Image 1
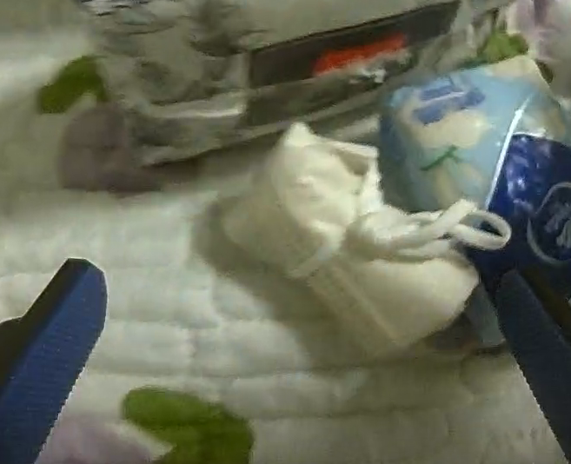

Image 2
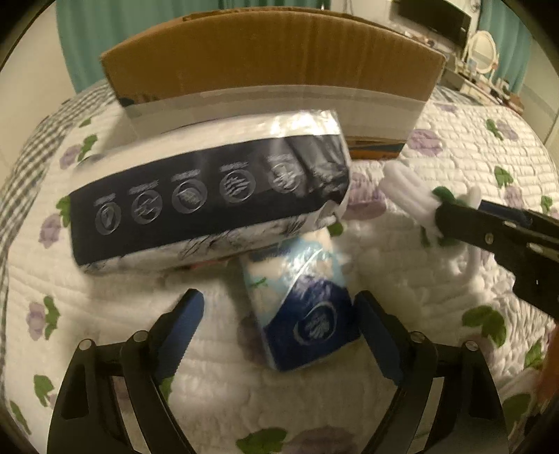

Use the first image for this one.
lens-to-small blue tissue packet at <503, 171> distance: 124 millimeters
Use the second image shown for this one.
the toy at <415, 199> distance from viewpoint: 102 millimeters
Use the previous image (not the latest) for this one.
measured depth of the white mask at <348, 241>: 115 millimeters
